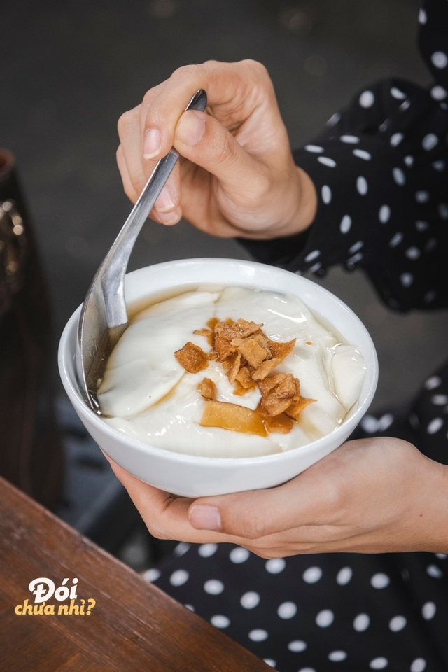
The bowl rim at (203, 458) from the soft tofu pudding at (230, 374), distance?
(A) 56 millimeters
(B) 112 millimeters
A

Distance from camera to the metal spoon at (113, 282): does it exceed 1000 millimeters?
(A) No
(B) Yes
A

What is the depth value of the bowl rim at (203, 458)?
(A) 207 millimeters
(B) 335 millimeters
B

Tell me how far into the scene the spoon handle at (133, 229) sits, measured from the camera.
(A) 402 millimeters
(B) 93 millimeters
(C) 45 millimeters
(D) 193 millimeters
A

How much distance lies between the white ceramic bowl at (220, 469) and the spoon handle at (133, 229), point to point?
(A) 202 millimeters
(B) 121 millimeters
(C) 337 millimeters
B

